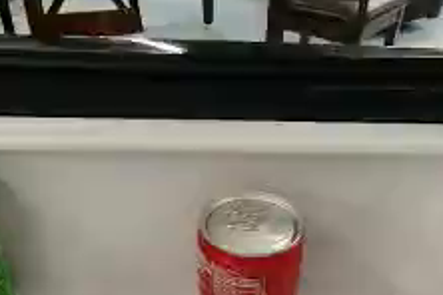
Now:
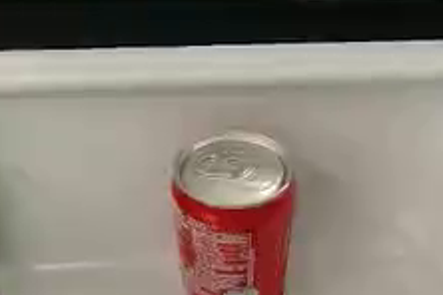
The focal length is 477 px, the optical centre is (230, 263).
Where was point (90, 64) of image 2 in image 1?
[136, 132]
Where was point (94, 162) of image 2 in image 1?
[129, 212]
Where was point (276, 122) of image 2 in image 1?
[288, 186]
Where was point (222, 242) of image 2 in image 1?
[238, 285]
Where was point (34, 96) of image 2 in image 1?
[86, 155]
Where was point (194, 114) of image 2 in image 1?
[219, 176]
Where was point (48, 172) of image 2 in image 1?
[88, 219]
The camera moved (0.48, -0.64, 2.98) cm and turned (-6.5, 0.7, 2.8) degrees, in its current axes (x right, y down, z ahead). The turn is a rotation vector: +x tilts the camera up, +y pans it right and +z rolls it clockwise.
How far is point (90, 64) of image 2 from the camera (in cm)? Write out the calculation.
In image 1: (136, 132)
Lens distortion: small
Without the rotation = (136, 132) rotated by (6.5, -0.7, -2.8) degrees = (118, 76)
Disparity in x = 118 - 90 = 28 px
Pixels from centre = 118 - 230 = -112 px
Depth = (focal length * move right - pixels from centre * move ahead) / disparity = (477 * 0.48 - (-112) * 2.98) / 28 = (228.96 - (-333.76)) / 28 = 562.72 / 28 = 20.1 cm
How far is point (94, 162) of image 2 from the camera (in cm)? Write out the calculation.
In image 1: (129, 212)
Lens distortion: small
Without the rotation = (129, 212) rotated by (6.5, -0.7, -2.8) degrees = (117, 161)
Disparity in x = 117 - 94 = 23 px
Pixels from centre = 117 - 230 = -113 px
Depth = (focal length * move right - pixels from centre * move ahead) / disparity = (477 * 0.48 - (-113) * 2.98) / 23 = (228.96 - (-336.74)) / 23 = 565.7 / 23 = 24.6 cm
